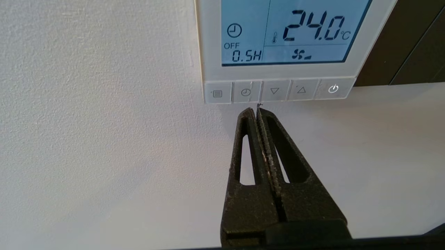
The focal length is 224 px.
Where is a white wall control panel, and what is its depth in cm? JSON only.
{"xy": [208, 51], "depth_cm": 10.3}
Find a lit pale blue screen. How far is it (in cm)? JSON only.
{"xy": [288, 30], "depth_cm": 9.9}
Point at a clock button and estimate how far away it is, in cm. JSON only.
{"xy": [246, 92], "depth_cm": 11.5}
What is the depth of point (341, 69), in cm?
11.5
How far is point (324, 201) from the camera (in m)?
0.073
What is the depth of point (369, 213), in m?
0.304
